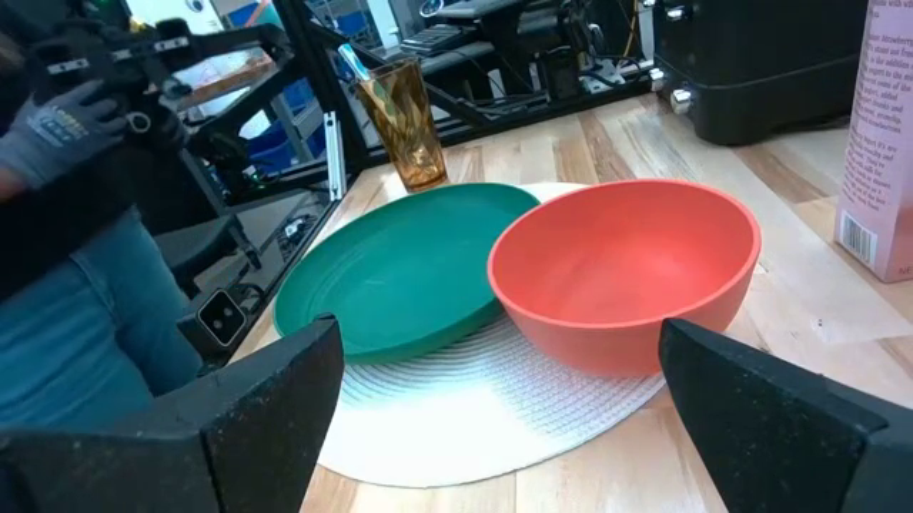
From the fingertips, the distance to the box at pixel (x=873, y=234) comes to 11.4 inches.
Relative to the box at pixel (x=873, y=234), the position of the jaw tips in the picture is lower.
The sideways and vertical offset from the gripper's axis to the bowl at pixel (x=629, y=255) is 4.4 inches to the right and 2.3 inches down.
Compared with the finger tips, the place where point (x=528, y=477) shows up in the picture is lower.
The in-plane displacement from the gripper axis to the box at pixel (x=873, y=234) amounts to 9.2 inches to the right and 1.0 inches down.
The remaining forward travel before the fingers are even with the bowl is 8.5 inches.
